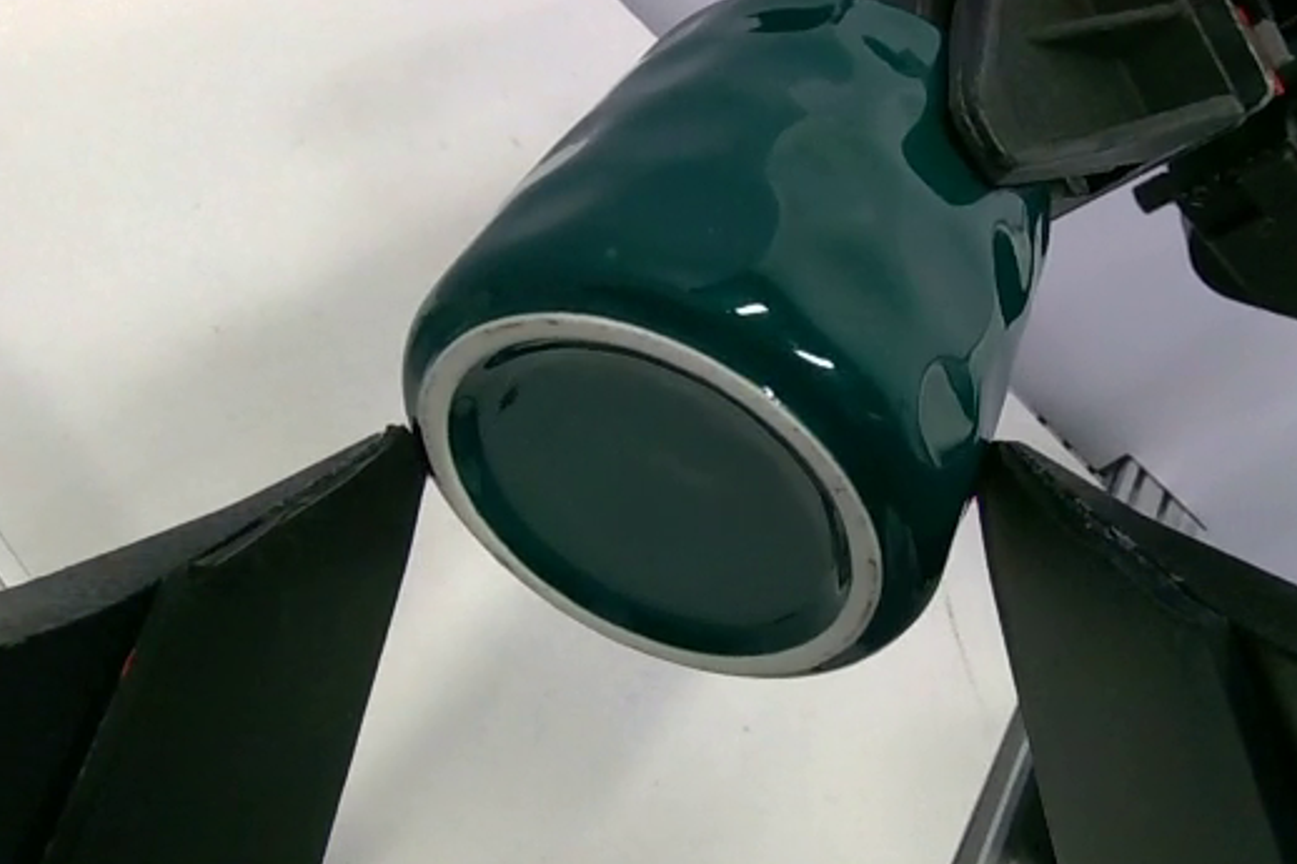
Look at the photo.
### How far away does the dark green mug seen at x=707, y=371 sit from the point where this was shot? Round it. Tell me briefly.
The range from the camera to the dark green mug seen at x=707, y=371 is 4 inches.

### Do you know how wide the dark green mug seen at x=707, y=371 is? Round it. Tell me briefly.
To fit around the dark green mug seen at x=707, y=371, the fingers should spread 3 inches.

